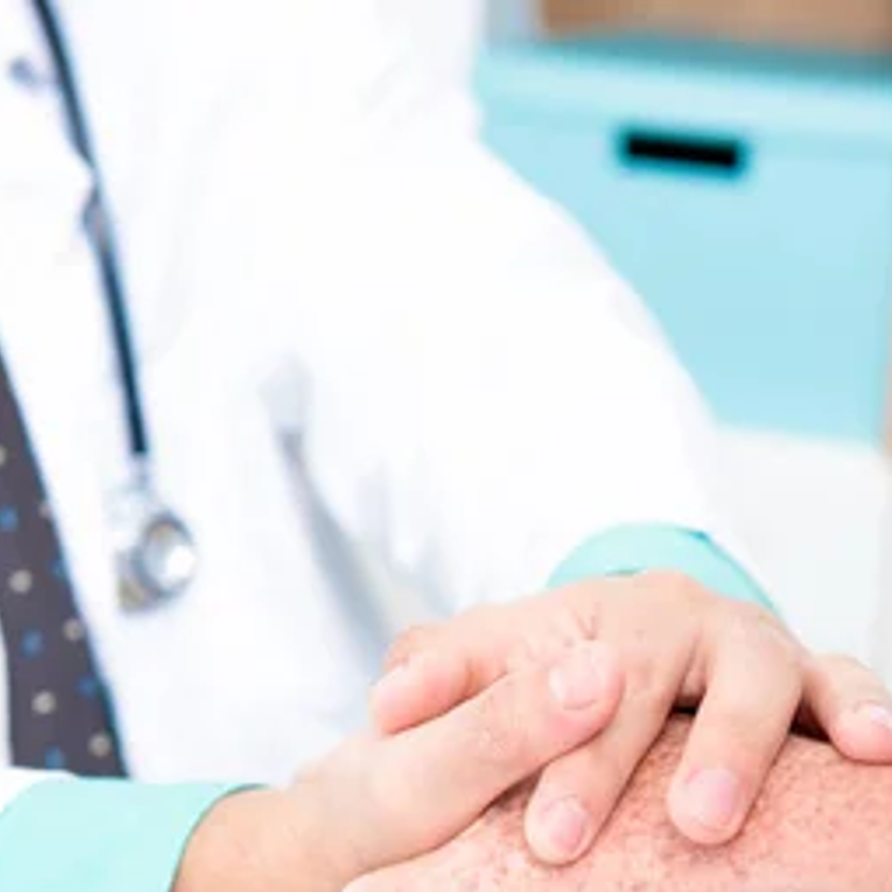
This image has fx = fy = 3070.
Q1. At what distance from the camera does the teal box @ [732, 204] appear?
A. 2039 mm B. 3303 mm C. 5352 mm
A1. A.

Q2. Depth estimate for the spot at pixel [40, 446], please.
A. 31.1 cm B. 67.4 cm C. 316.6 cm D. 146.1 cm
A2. D.

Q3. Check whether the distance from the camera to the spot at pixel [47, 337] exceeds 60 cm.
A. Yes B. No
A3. A.

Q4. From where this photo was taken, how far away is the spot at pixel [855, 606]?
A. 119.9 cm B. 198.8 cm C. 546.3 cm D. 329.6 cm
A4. B.

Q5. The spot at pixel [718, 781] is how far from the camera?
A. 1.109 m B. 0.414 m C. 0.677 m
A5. A.

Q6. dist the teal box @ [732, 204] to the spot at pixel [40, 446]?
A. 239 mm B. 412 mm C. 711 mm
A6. C.

